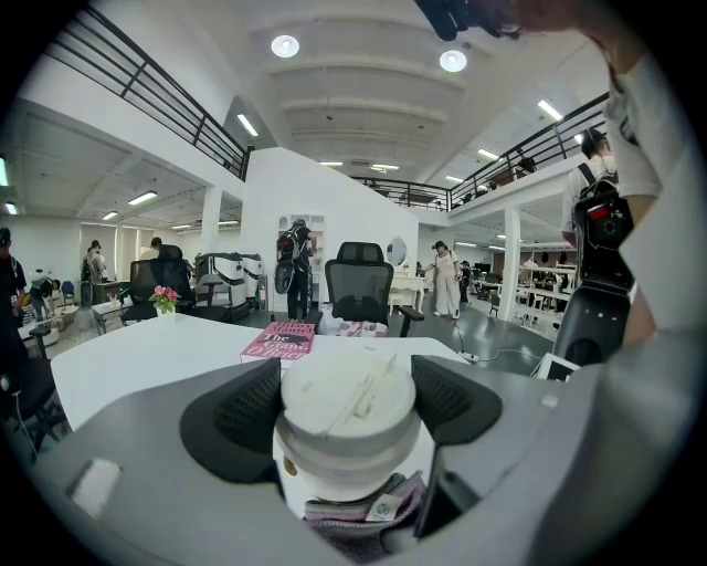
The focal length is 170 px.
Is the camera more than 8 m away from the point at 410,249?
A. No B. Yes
A

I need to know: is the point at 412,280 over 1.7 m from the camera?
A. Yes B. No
A

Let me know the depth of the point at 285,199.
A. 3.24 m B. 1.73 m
A

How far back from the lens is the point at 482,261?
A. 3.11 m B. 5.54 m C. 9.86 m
B

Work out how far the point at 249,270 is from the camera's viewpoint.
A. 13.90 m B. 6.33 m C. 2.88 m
C

